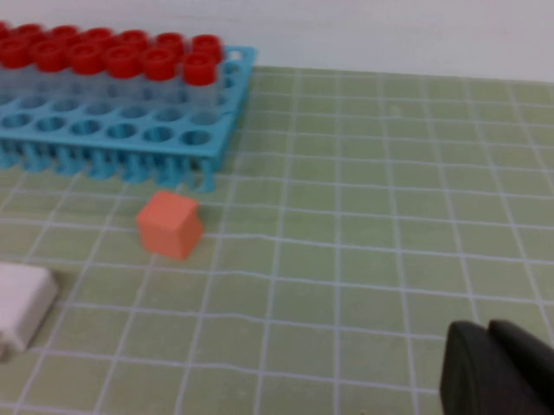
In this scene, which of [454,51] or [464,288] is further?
[454,51]

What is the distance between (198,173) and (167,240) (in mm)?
99

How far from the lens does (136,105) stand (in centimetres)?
44.3

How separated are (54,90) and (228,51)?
0.625 ft

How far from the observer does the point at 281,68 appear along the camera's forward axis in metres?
0.611

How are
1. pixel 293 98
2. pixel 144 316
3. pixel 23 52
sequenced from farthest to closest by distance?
pixel 293 98
pixel 23 52
pixel 144 316

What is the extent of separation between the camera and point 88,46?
0.431 meters

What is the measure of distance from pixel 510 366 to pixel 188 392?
0.828ft

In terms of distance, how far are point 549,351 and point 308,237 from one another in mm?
315

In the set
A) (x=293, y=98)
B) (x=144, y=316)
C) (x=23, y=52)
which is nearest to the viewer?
(x=144, y=316)

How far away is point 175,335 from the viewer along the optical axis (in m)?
0.343

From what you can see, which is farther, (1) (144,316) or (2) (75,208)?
(2) (75,208)

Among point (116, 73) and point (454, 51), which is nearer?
point (116, 73)

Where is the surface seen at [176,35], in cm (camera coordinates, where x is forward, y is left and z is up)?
(44.5, 8.0, 15.1)

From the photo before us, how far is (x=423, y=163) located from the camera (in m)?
0.484

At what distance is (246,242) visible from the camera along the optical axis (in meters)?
0.406

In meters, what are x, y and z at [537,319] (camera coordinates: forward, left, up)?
(0.359, -0.182, -0.072)

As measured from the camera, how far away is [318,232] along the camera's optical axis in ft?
1.363

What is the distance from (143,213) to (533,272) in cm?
29.0

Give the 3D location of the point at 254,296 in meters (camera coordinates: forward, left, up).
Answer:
(0.367, 0.011, -0.058)

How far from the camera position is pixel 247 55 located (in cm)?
54.2

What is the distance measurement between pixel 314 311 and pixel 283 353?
0.130 feet

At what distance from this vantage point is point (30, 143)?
1.457ft
